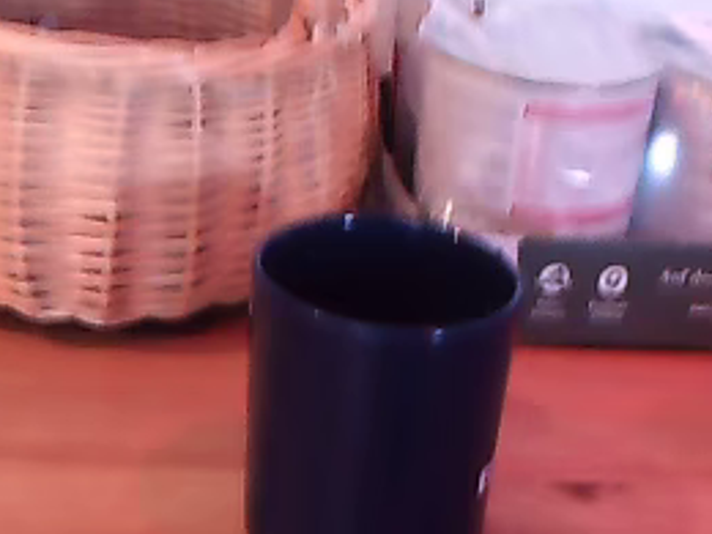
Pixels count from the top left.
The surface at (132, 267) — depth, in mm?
488
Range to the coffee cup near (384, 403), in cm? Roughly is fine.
35
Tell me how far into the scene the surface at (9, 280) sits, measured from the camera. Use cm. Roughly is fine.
49
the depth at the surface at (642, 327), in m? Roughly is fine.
0.54
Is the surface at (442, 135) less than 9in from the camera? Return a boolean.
false
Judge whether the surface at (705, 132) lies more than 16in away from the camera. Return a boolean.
true
